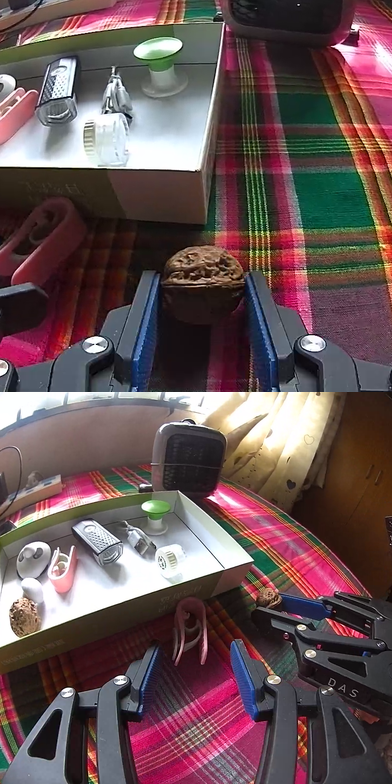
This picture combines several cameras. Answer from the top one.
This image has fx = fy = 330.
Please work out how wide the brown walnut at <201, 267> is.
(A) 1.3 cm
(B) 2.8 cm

(B)

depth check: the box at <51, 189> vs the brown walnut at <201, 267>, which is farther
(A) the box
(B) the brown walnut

(A)

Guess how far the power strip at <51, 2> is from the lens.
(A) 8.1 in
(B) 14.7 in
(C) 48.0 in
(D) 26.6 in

(B)

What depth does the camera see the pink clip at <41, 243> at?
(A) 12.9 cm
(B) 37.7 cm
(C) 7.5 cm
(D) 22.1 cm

(A)

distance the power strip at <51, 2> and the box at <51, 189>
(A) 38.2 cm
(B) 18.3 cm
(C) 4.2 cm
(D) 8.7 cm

(A)

